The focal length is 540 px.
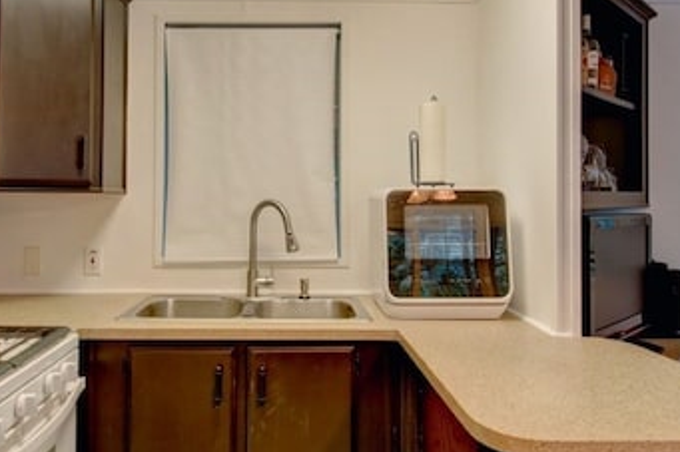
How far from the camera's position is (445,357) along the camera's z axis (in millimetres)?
1355

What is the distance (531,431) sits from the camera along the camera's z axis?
3.10ft

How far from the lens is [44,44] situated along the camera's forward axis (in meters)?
1.63

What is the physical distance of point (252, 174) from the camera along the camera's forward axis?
2165mm

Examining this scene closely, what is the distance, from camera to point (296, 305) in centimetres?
213

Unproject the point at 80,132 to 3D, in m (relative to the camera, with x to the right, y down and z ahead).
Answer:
(-0.88, -0.32, 1.74)

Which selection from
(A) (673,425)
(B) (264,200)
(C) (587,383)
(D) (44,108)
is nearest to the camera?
(A) (673,425)

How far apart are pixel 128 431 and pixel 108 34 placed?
1349mm

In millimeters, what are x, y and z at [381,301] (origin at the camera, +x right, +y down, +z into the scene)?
(131, 245, 1855)

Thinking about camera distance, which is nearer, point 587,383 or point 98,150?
point 587,383

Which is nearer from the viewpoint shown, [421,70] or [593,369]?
[593,369]

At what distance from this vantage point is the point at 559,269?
5.03 ft

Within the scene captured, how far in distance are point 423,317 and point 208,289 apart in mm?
896

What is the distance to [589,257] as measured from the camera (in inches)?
63.3

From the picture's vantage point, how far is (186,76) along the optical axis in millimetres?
2115

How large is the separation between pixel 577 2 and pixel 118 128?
1601 millimetres

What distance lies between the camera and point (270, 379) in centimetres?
167

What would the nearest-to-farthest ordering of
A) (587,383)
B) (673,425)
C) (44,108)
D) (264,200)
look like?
(673,425)
(587,383)
(44,108)
(264,200)

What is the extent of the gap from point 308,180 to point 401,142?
412mm

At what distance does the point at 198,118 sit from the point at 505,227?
1240 millimetres

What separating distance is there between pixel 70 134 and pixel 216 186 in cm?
61

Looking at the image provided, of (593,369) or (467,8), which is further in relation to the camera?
(467,8)

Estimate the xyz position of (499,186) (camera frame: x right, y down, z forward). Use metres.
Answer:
(0.56, -0.15, 1.98)
